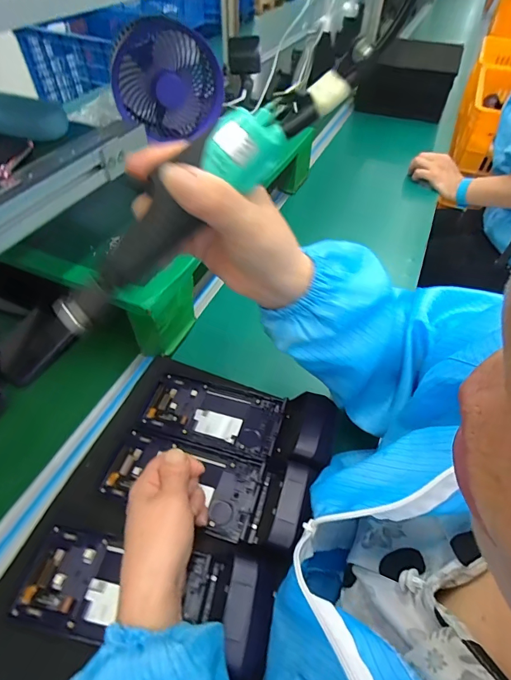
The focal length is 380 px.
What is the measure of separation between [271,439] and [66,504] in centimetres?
22.0

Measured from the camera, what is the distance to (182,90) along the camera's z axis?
55.8 centimetres

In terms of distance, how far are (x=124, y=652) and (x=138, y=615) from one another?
0.86 inches

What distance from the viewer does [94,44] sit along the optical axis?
2.186 ft

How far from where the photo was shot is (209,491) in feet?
1.292

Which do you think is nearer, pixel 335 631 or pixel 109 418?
pixel 335 631

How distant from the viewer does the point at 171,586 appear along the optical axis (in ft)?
0.920

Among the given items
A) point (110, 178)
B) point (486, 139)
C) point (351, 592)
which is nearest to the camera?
point (351, 592)

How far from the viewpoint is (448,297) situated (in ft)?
1.204

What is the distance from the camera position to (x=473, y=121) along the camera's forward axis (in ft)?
3.413

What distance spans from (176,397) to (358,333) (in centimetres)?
24.8

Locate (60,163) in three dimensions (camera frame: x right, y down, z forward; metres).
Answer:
(-0.228, -0.207, 0.444)

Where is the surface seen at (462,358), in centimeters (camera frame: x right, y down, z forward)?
(14.8, 1.3, 27.1)

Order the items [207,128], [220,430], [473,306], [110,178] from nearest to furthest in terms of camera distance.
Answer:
[473,306], [220,430], [110,178], [207,128]

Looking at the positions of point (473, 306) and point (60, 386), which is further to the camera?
point (60, 386)

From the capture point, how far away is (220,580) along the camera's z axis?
348mm

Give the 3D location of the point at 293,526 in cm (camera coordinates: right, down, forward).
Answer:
(3.3, 16.4, 33.4)

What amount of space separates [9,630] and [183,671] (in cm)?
18.6

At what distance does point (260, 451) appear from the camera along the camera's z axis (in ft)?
1.380

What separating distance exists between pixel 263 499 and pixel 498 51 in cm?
202.4

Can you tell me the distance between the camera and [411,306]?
14.96 inches

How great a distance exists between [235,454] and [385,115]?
1073mm

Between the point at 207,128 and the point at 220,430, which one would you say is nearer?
the point at 220,430
